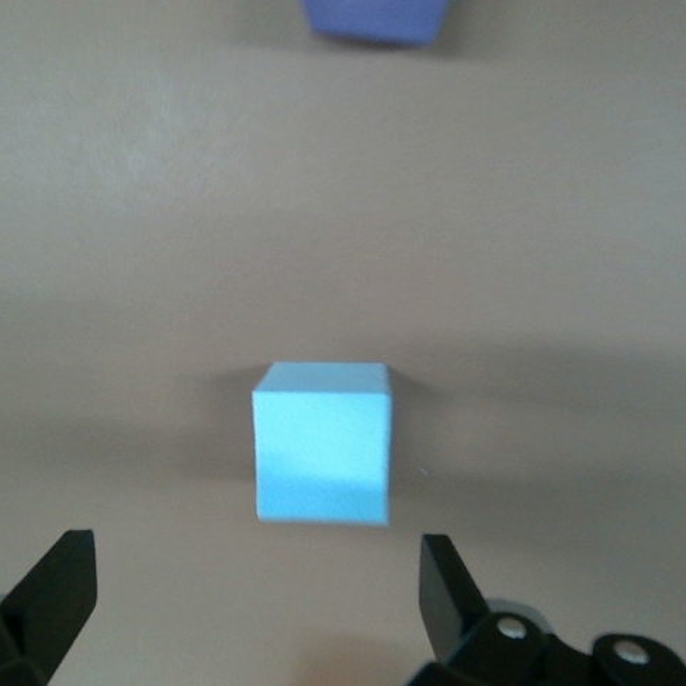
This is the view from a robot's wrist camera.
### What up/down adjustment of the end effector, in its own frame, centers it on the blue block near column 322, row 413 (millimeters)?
Up 23 mm.

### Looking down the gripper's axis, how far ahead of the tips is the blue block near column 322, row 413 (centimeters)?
~7.2 cm.

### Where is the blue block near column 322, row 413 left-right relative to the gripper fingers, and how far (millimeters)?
Right 21 mm.

